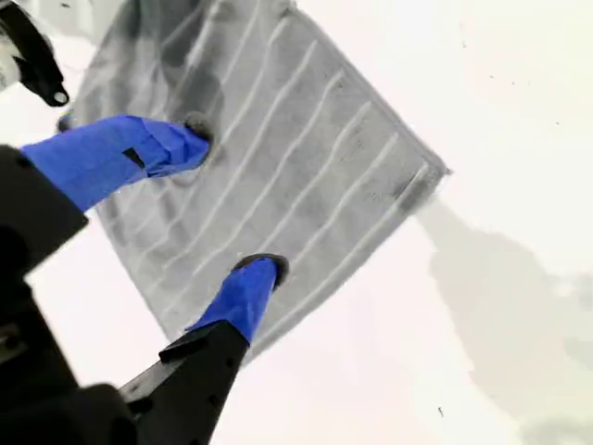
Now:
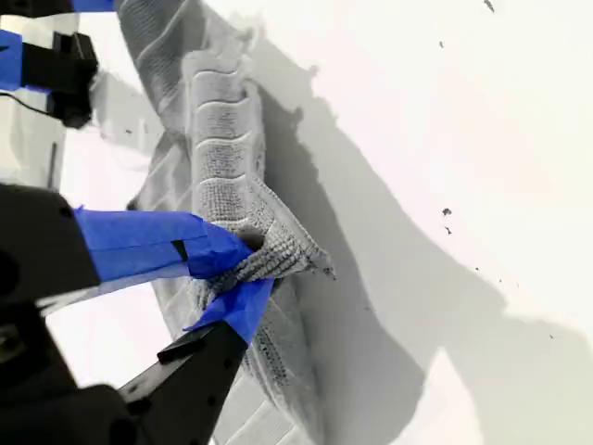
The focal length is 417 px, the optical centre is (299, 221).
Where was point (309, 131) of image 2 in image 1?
out of view
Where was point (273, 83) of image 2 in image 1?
out of view
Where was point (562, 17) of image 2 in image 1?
out of view
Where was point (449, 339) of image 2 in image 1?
[459, 158]
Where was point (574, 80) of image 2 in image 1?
out of view
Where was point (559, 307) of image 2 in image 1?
[562, 105]
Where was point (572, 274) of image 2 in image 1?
[575, 73]
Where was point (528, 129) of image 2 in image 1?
out of view
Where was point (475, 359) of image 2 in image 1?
[484, 169]
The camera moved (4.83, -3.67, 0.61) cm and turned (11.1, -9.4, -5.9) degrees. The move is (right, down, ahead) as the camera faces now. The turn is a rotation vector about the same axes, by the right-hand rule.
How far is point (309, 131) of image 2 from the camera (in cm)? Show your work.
In image 1: out of view, so can't triangulate
Depth ≈ 26.5 cm
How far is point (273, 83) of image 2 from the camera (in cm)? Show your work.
In image 1: out of view, so can't triangulate
Depth ≈ 29.0 cm
